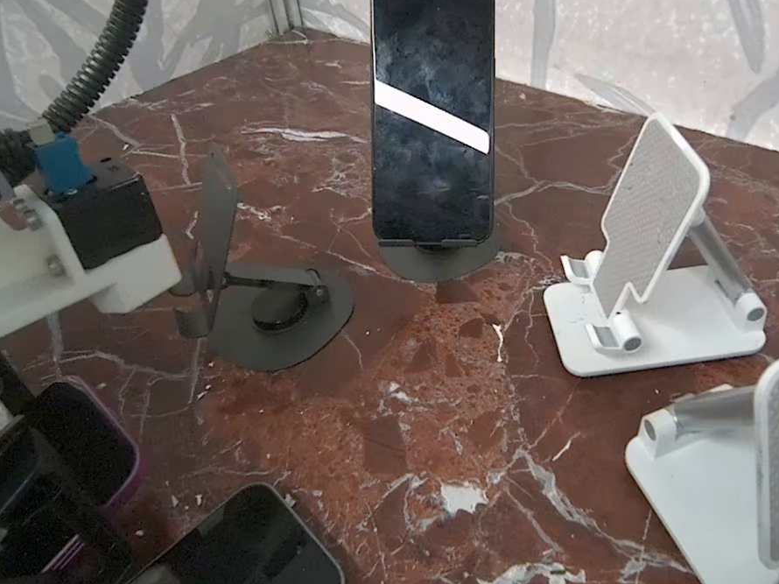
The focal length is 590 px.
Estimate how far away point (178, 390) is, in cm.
32.0
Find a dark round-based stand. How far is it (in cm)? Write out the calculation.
Pixel: (428, 264)
Endpoints: (389, 267), (500, 247)
Apparent size = √((500 - 389)² + (267 - 247)²) = 113 px
True size ≈ 7.5 cm
Distance from the camera = focal length × true size / apparent size = 590 × 7.5 / 113 = 39.2 cm
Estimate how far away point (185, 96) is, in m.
0.611
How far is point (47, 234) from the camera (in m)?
0.203
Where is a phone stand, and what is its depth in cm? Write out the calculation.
Pixel: (621, 290)
Endpoints: (544, 299), (715, 229)
Apparent size = √((715 - 544)² + (299 - 229)²) = 185 px
True size ≈ 10.0 cm
Distance from the camera = focal length × true size / apparent size = 590 × 10.0 / 185 = 31.9 cm
